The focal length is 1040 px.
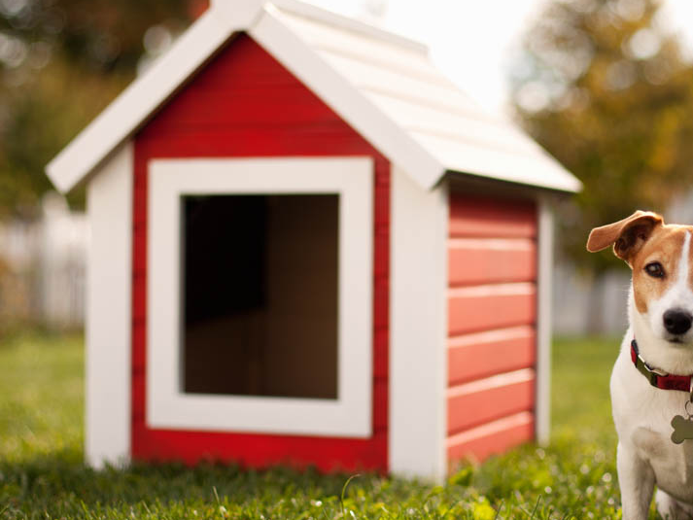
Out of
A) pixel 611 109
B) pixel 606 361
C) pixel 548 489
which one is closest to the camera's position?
pixel 548 489

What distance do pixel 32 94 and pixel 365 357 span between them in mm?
20189

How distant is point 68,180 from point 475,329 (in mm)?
2013

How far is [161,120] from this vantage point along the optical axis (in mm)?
4972

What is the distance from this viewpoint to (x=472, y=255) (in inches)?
191

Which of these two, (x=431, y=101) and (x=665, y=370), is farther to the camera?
(x=431, y=101)

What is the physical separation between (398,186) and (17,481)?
2.05 metres

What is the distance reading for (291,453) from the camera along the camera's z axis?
4.74 m

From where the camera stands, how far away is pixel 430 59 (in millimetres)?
5918

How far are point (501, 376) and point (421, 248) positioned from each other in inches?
41.9

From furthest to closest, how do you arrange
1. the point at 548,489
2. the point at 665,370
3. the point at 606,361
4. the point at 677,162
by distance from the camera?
the point at 677,162 → the point at 606,361 → the point at 548,489 → the point at 665,370

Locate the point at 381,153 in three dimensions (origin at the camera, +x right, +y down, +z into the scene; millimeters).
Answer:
(154, -469, 4581)

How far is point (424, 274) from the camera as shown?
4.53 meters

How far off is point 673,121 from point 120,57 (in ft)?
56.9

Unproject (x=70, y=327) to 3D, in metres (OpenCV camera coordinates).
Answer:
(-3.45, 0.84, 13.42)

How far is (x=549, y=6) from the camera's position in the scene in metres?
25.3

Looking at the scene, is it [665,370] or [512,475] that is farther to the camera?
[512,475]

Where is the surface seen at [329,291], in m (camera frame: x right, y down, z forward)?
(-0.10, 0.20, 6.73)

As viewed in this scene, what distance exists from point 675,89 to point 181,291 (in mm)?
17732

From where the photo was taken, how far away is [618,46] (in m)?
20.3

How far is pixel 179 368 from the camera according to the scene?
4974mm

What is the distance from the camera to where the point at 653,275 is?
3.04 m

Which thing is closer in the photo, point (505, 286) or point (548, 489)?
point (548, 489)
